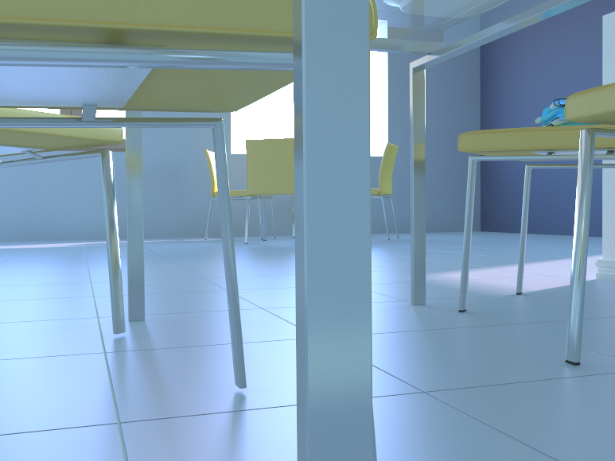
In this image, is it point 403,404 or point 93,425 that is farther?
point 403,404

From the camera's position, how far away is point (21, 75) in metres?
0.57

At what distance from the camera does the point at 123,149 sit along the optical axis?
19.2 feet

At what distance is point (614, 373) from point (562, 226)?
5044 mm

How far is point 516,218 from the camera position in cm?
628

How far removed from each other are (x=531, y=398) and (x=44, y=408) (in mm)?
551

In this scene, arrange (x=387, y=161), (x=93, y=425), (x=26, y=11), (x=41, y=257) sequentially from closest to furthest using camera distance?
(x=26, y=11), (x=93, y=425), (x=41, y=257), (x=387, y=161)

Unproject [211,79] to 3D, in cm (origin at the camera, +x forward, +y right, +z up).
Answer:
(63, -9, 14)

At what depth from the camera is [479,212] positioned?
22.4 feet

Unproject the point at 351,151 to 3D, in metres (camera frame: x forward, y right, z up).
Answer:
(0.31, 0.02, 0.04)

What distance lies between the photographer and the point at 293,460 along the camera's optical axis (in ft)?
2.02

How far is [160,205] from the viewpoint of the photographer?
5893 millimetres

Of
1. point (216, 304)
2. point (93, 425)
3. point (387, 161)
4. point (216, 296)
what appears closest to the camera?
point (93, 425)

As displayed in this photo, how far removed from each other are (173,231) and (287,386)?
518cm

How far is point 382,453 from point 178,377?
38cm

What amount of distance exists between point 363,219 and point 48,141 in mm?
988

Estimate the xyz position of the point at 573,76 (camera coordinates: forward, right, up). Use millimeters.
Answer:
(5526, 2091, 1211)

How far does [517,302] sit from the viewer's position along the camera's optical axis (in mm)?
1638

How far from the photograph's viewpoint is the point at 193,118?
0.82 m

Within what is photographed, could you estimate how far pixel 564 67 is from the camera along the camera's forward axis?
562 centimetres

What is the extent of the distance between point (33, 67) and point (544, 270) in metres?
2.21

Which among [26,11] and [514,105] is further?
[514,105]

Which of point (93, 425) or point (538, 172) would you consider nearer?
point (93, 425)
